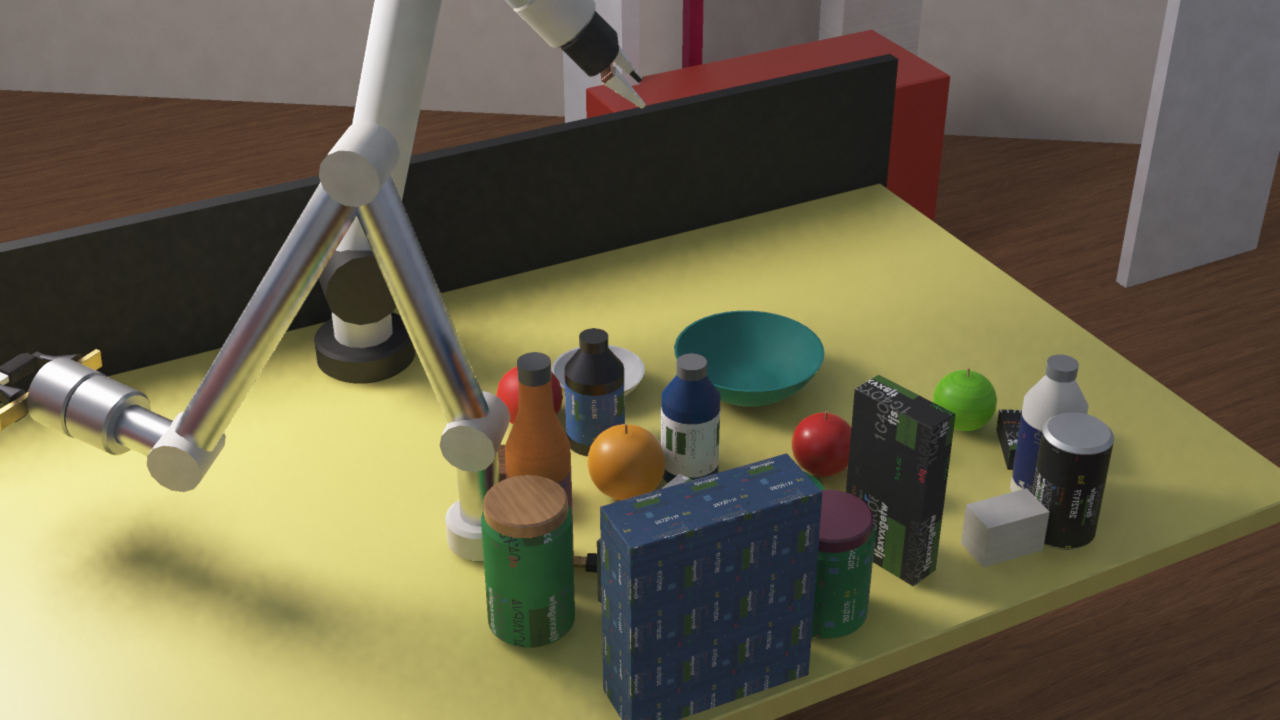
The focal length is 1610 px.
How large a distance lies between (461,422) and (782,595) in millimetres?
337

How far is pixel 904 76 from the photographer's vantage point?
352.1 cm

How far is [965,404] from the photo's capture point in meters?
1.688

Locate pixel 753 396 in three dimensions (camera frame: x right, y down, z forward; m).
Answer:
(0.121, 0.039, 1.711)

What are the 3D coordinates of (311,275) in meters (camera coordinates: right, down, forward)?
(-0.284, -0.073, 1.395)

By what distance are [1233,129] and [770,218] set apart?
1.929m

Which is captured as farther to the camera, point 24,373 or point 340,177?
point 24,373

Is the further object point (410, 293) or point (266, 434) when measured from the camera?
point (266, 434)

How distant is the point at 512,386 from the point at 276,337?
1.095 ft

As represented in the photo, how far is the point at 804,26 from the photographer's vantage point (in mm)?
4313

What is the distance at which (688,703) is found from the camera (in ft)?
4.484

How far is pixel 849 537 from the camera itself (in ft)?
4.575

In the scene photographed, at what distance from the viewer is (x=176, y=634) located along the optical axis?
1.462 m

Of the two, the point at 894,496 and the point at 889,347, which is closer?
the point at 894,496

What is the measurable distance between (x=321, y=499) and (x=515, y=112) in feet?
9.971

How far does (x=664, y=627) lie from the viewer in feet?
4.286

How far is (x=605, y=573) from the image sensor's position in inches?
51.88
